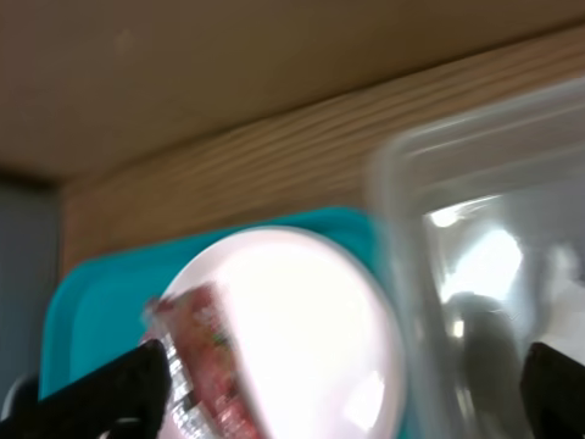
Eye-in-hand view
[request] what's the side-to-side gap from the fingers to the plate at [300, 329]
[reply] Left by 0.031 m
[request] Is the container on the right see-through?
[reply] Yes, it looks clear.
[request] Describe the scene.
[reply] A round, pale plate sits on a teal tray, with a shiny, crinkly red and silver packet lying on its left side. To the right is a clear plastic container with bright reflections, and a brown wood-grain surface is behind them. Dark, blurry gripper fingers show at the lower left and lower right edges.
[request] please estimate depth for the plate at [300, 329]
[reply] 0.274 m
